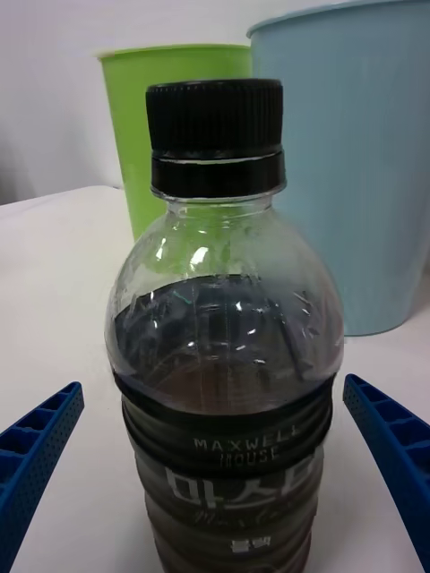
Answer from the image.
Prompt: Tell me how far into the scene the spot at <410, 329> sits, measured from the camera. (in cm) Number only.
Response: 29.3

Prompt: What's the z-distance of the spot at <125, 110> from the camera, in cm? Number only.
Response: 34.3

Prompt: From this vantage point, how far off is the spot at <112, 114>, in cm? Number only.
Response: 36.3

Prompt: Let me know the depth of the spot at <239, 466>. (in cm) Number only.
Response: 8.4

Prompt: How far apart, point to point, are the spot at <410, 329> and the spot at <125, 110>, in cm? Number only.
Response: 33.1

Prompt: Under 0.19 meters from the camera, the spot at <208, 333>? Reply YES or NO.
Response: YES.

